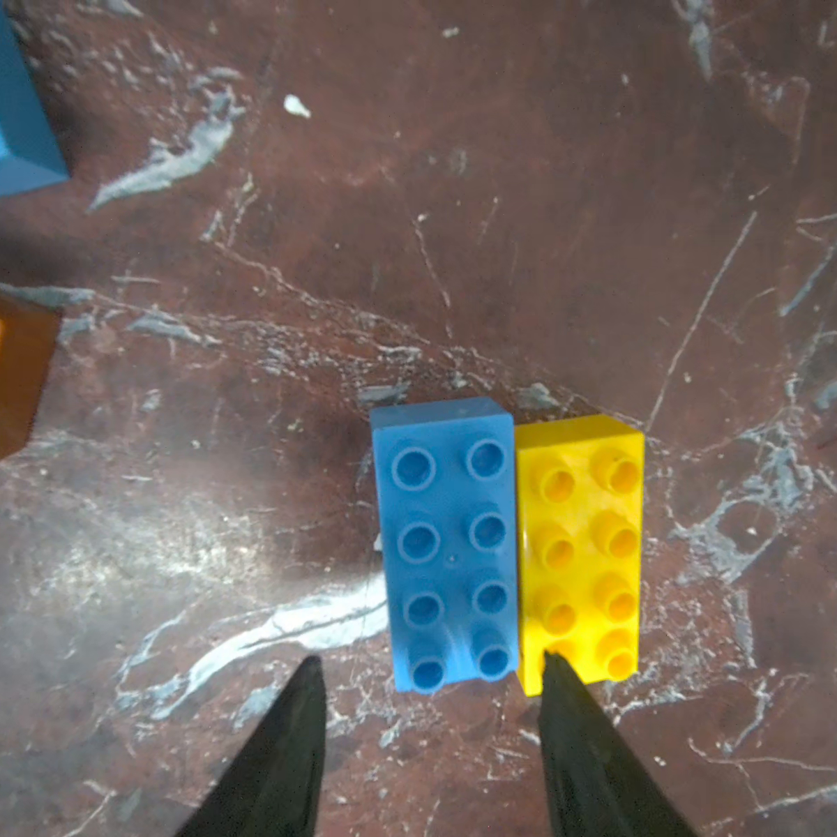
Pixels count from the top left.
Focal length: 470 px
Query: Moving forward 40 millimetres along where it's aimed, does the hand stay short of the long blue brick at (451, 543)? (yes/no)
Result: No
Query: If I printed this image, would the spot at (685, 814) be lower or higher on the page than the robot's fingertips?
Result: Lower
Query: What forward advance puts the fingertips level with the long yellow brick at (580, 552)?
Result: Approximately 2.7 centimetres
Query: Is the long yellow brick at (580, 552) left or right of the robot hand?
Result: Right
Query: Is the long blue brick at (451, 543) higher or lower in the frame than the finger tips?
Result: Higher
